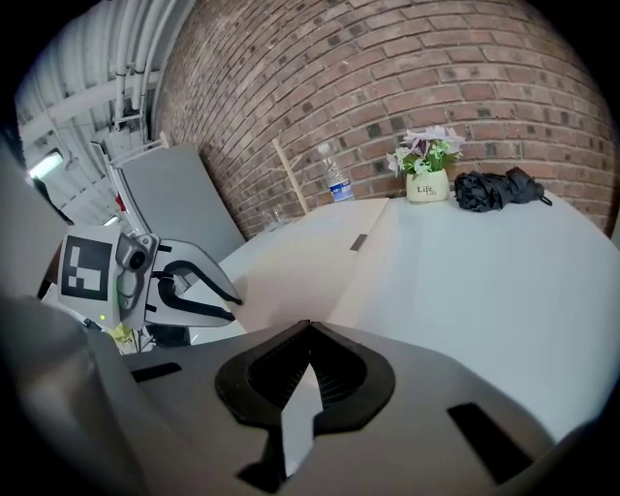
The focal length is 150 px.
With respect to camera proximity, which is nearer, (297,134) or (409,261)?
(409,261)

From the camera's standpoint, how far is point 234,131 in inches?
23.38

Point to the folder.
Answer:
(315, 257)

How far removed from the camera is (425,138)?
235 mm

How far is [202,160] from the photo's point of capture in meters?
0.86

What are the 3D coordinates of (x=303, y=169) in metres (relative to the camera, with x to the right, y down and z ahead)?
(-0.024, -0.337, 0.568)

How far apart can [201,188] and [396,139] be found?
3.495 feet

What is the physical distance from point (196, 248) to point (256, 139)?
0.69 metres

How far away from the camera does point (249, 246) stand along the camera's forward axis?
25.27 inches

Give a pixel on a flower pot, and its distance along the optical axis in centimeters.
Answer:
[426,178], 29.3 centimeters

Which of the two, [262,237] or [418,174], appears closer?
[418,174]

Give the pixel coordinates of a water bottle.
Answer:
(335, 184)

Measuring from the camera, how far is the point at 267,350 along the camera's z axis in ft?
0.22

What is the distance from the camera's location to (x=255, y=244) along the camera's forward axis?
24.73 inches

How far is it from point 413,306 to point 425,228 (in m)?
0.19

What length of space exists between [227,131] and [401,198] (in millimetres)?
920

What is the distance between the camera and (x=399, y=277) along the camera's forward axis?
0.19 meters

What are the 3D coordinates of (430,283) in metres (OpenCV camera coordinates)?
(0.155, 0.044, 0.154)

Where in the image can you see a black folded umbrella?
(499, 189)

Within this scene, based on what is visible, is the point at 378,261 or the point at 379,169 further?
the point at 379,169

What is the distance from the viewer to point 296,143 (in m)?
0.51
